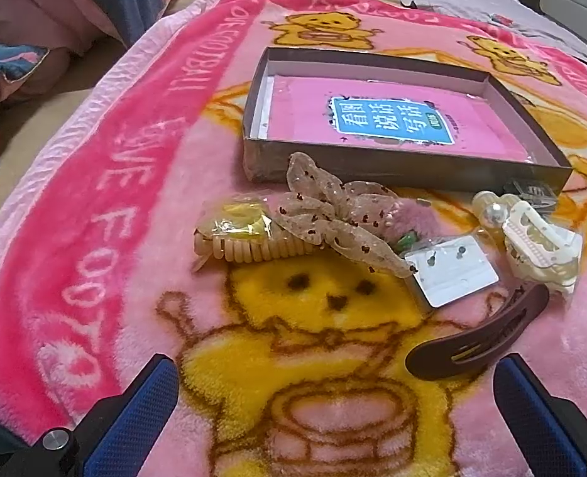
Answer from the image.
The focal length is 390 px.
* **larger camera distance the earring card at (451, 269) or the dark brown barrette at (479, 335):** The earring card
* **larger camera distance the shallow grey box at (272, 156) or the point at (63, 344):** The shallow grey box at (272, 156)
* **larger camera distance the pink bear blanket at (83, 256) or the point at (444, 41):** The point at (444, 41)
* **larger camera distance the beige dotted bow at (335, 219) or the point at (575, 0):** The point at (575, 0)
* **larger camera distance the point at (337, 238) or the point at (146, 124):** The point at (146, 124)
